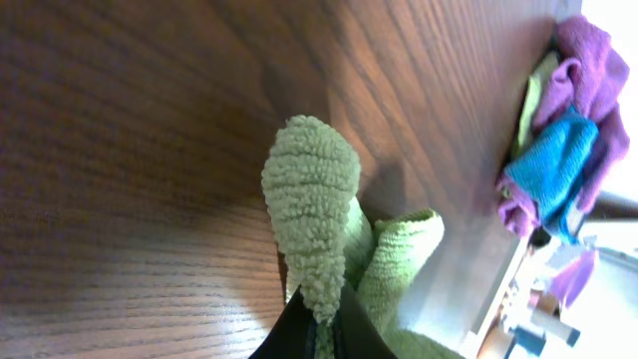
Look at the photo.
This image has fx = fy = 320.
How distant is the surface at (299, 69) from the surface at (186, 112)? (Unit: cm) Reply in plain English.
The direct distance between the surface at (186, 112) and the surface at (299, 69) works out to 4.2 cm.

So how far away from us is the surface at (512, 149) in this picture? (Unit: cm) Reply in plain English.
The surface at (512, 149) is at a depth of 39.5 cm.

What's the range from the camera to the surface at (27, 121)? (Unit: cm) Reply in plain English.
From the lens, the surface at (27, 121) is about 6.3 cm away.

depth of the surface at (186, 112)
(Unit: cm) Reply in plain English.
Relative to the camera, the surface at (186, 112) sits at a depth of 8.6 cm.

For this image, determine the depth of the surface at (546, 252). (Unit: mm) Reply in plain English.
In camera coordinates, the surface at (546, 252) has a depth of 1125 mm.

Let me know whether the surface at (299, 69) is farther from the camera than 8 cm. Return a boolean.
True

